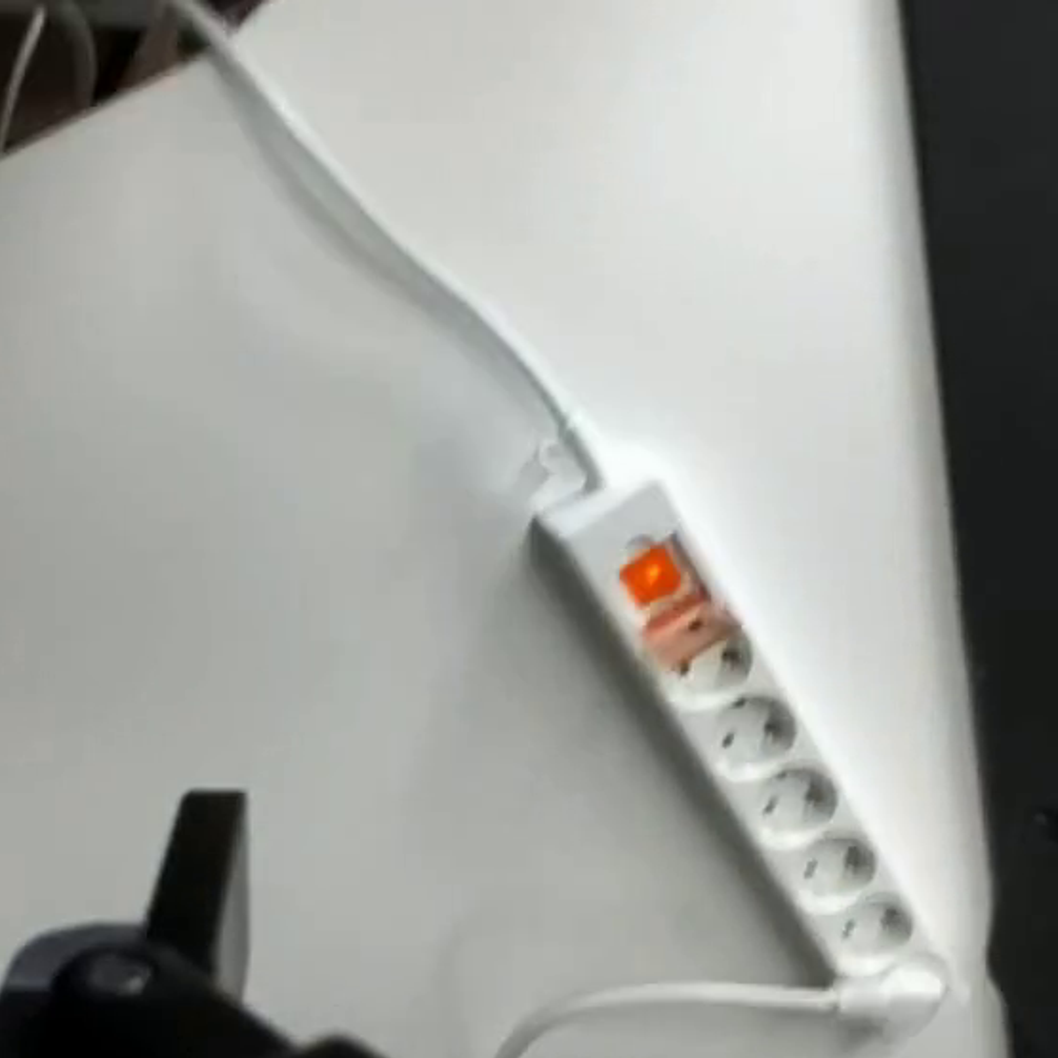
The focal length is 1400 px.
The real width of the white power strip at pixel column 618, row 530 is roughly 5 cm.
